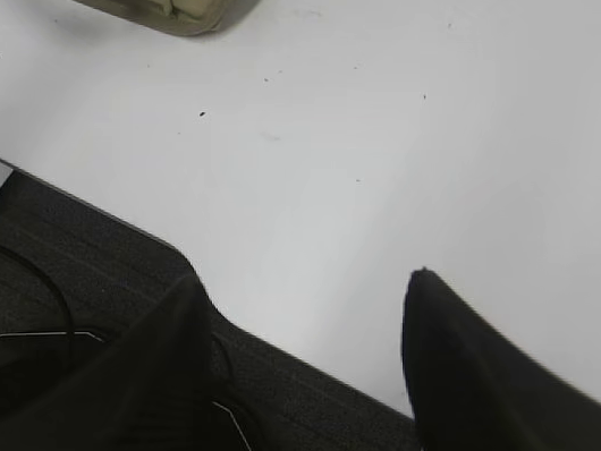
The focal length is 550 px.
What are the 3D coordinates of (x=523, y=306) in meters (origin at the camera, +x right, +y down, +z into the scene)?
(0.126, 0.046, 0.316)

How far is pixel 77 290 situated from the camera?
113.2cm

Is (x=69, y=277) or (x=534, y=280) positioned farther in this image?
(x=69, y=277)

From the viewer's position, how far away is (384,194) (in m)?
0.34

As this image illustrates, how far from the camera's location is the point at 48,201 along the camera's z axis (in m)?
1.19

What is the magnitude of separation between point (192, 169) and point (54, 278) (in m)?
0.91

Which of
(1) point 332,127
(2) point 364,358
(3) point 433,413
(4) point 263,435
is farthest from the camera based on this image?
(4) point 263,435

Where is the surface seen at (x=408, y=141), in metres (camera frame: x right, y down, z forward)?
(0.069, -0.054, 0.353)

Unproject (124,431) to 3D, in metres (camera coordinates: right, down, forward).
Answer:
(-0.021, 0.025, 0.070)

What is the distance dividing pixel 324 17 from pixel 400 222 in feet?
0.53

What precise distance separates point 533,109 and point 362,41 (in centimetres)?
12.3

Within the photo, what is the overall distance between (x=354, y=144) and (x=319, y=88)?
0.155 ft

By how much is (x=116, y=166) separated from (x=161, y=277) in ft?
2.66

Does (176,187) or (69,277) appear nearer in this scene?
(176,187)

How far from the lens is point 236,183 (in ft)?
1.14

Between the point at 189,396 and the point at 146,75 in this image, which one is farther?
the point at 146,75

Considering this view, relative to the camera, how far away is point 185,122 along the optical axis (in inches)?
14.24

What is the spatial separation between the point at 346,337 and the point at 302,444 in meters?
0.84

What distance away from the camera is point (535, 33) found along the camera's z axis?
37.8 centimetres

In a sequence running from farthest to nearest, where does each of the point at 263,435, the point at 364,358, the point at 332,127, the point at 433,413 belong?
the point at 263,435
the point at 332,127
the point at 364,358
the point at 433,413

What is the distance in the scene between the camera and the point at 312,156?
351 mm

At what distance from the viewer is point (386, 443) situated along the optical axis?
3.520 ft

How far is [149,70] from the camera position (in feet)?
1.23
